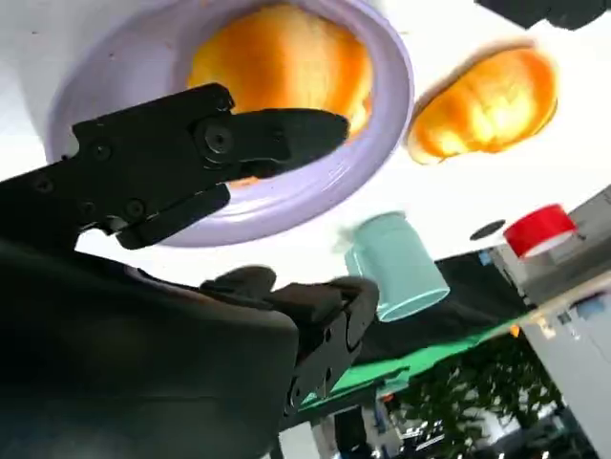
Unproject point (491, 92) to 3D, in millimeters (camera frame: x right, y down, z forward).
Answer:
(116, -89, 234)

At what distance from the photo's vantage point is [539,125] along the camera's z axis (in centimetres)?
24.9

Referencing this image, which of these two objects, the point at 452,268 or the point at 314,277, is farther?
the point at 452,268

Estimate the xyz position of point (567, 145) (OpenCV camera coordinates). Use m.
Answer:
(0.292, -0.097, 0.413)

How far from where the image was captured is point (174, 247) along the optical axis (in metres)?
0.270

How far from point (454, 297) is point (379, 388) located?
0.542 meters

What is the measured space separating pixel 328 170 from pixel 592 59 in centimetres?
22.7

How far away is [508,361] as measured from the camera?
388.9cm

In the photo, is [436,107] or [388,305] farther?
[388,305]

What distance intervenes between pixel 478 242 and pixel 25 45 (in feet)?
2.060

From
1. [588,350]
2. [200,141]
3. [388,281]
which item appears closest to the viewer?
[200,141]

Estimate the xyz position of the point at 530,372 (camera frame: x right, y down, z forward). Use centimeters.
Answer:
(228.5, 142.2, 377.5)

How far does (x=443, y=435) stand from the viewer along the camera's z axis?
430.9 centimetres

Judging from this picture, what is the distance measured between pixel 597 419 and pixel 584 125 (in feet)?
8.768

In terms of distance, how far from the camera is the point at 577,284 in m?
1.708

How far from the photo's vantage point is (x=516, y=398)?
12.629 feet

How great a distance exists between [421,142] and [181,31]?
0.177m

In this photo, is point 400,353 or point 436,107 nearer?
point 436,107

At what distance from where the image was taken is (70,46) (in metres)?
0.157

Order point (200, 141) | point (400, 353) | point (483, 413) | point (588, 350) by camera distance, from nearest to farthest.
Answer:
point (200, 141) < point (400, 353) < point (588, 350) < point (483, 413)

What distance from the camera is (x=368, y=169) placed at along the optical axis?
0.271 m

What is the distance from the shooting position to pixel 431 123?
256 mm

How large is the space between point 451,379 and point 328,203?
451.7 centimetres
